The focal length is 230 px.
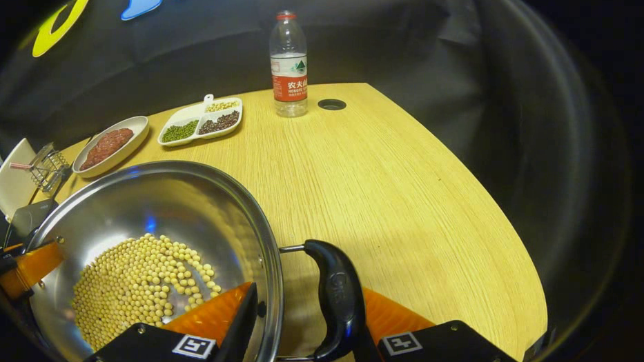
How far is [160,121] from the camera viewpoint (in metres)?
0.40

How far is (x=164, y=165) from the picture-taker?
0.16m

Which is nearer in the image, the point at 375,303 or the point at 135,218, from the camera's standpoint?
the point at 375,303

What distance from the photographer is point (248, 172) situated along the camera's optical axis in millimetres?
261

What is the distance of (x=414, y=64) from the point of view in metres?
0.47

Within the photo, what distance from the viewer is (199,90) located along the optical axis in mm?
438

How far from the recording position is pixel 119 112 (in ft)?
1.24

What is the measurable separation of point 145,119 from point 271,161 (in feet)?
1.14

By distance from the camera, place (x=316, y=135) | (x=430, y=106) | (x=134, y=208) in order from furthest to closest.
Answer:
(x=430, y=106) > (x=316, y=135) > (x=134, y=208)

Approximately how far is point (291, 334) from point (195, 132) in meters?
0.34

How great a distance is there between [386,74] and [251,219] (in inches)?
22.01

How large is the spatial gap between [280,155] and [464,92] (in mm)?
571

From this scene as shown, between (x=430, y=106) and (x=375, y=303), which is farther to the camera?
(x=430, y=106)

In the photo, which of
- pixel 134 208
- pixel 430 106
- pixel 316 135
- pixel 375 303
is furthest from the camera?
pixel 430 106

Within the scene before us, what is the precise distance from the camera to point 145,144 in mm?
325

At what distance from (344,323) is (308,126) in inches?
12.60

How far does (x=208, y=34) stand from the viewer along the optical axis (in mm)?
339

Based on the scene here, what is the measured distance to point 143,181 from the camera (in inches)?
6.28

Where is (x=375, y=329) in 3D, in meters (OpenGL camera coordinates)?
(0.027, -0.074, -0.076)

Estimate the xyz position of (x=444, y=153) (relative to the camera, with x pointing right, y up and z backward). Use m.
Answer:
(0.195, 0.051, -0.309)

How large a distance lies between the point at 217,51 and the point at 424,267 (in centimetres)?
57.3

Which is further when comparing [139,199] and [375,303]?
[139,199]

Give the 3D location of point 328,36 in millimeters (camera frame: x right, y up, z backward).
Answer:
(28, 383, -414)
